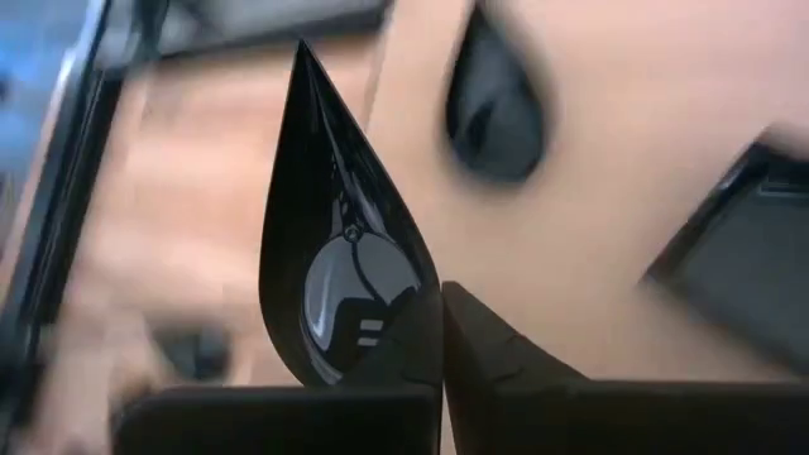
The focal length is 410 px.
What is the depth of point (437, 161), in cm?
21.3
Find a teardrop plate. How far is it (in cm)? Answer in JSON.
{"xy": [497, 113], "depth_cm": 18.6}
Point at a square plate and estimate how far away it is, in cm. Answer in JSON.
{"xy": [747, 247], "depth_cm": 13.7}
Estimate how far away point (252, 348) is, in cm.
30.9
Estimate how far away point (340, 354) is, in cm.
12.8
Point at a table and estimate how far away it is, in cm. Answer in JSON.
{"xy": [594, 240], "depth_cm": 17.0}
